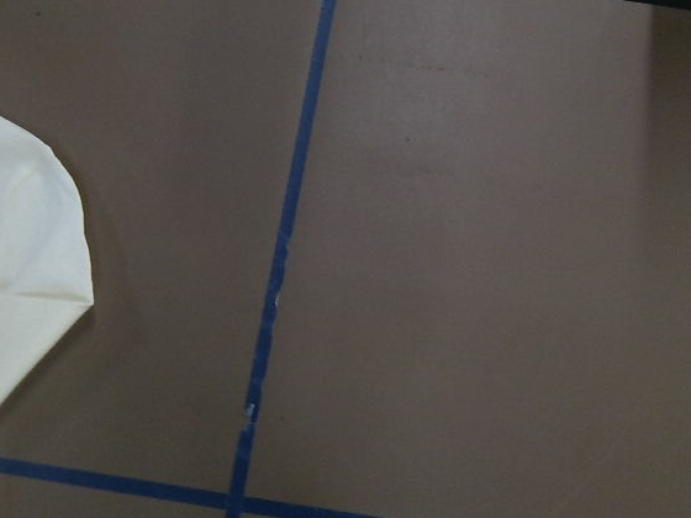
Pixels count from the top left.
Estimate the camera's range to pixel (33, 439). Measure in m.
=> 0.372m
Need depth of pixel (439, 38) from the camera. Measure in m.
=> 0.429m
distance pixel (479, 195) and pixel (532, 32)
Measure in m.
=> 0.136m
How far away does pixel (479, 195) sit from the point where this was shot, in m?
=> 0.410m
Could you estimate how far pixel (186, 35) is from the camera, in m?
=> 0.422m
